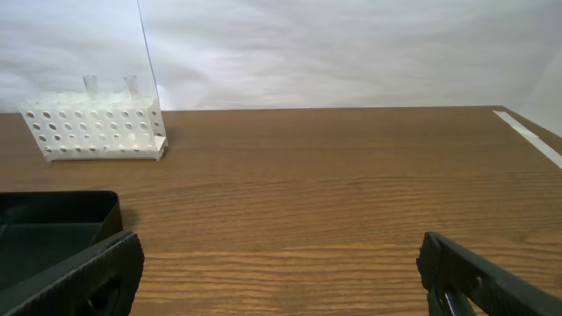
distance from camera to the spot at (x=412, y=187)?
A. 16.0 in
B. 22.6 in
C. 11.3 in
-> A
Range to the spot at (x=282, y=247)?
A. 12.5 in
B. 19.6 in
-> A
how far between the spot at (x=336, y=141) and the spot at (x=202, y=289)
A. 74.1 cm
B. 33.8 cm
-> B
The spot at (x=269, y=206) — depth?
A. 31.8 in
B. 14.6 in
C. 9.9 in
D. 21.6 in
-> B
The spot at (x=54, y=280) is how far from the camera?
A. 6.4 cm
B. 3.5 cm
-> A
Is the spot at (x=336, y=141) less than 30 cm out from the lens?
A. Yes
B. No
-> B
